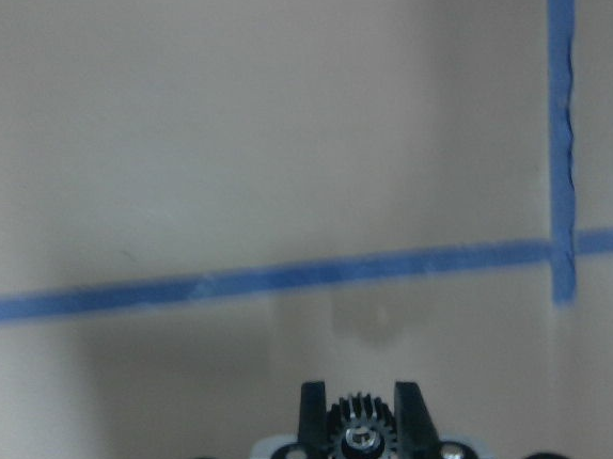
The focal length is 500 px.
The distance from the camera to the spot at x=483, y=411 minus the distance to the bearing gear at x=361, y=444 comes out to 5.0 cm.
Along the camera's viewing axis, the spot at x=434, y=257 is 18.7 cm out.
The camera depth at the spot at x=340, y=174 is 18.0 cm.
The spot at x=254, y=296 has a depth from the camera of 18.8 cm.
Along the camera's viewing axis, the spot at x=441, y=317 is 19.2 cm out.
